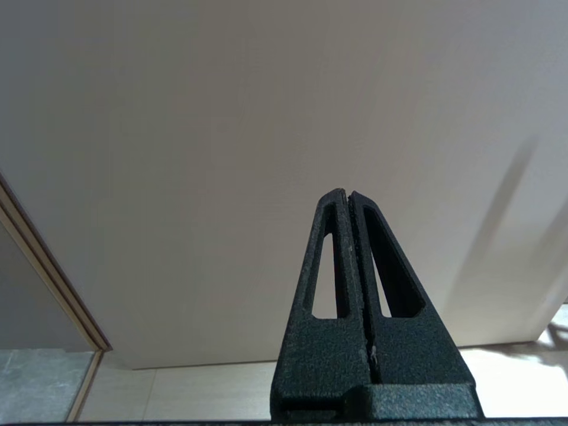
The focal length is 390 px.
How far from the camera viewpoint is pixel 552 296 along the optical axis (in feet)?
2.418

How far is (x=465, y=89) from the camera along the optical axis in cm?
46.1

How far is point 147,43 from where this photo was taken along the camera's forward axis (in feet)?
1.412

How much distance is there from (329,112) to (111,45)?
25.5 centimetres

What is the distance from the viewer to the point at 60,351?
35.64 inches

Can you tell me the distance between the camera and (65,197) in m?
0.565

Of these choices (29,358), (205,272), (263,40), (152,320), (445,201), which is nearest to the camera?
(263,40)

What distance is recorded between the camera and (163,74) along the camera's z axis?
451 mm

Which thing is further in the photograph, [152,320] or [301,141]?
[152,320]

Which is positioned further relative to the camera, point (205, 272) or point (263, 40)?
point (205, 272)

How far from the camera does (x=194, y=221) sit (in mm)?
593

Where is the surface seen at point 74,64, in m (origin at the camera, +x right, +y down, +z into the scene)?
(-0.233, -0.166, 0.446)

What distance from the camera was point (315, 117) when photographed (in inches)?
19.08

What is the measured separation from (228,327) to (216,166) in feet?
1.249

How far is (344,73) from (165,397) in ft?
2.442

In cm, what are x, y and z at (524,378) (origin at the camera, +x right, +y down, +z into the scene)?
(52.6, 36.4, 79.6)

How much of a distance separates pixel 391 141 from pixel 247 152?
194 millimetres

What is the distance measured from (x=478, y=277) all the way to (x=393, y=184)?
29.4 centimetres

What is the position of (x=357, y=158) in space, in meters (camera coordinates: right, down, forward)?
(0.101, -0.074, 0.524)

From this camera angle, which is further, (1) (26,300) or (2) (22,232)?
(1) (26,300)

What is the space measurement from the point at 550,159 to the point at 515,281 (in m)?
0.279

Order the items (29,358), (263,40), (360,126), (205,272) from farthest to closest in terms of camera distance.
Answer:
(29,358), (205,272), (360,126), (263,40)

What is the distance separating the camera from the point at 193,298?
2.342 ft
